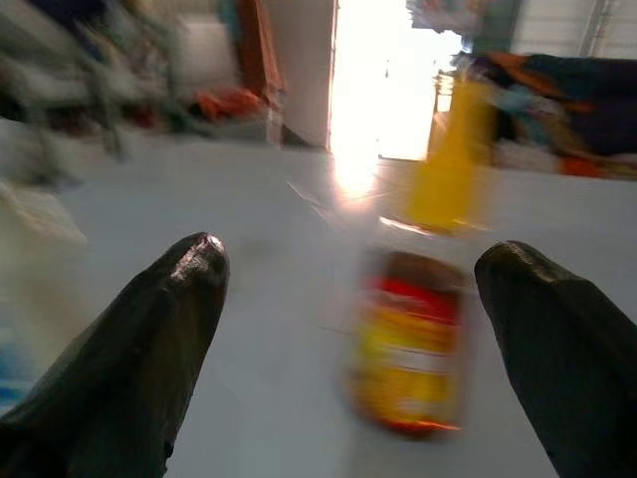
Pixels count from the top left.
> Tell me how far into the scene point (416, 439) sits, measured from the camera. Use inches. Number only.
7.8
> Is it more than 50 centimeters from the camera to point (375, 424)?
No
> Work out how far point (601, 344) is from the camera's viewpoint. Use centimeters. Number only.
6.4
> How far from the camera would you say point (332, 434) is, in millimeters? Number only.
204
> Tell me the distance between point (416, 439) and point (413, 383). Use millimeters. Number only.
33
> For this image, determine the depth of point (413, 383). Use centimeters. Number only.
18.8
